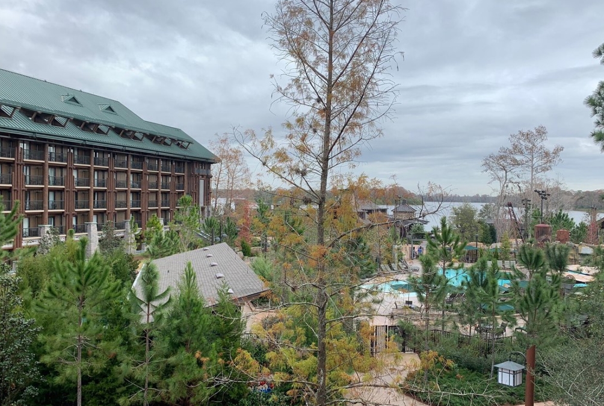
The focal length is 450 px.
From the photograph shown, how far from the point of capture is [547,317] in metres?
13.4

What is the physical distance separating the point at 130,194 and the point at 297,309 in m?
38.8

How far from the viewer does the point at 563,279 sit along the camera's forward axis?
1708cm

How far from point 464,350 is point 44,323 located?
516 inches

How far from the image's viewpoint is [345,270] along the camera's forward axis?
7265 millimetres

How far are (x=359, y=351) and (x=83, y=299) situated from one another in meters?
6.80

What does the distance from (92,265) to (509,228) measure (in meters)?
46.7

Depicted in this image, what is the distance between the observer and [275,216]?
7233mm

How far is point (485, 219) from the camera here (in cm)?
6003

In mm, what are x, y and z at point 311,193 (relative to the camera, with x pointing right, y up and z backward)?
(151, 152, -7039)

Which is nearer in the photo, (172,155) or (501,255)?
(501,255)

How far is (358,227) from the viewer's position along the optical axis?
6873mm

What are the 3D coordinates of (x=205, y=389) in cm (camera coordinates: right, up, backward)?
(-237, -458, -1106)

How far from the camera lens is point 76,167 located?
3715 cm

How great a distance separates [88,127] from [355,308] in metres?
37.3

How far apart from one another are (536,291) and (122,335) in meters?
11.5

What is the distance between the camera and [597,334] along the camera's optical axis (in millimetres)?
9144

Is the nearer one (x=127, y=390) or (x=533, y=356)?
(x=533, y=356)

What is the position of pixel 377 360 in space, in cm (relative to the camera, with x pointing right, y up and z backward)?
(118, -246, -711)

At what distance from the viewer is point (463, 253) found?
1993 centimetres

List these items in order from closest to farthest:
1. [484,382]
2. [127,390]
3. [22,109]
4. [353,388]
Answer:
[353,388] → [127,390] → [484,382] → [22,109]

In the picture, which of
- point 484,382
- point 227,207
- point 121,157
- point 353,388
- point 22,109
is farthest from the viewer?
point 227,207

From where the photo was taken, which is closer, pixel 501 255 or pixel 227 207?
pixel 501 255
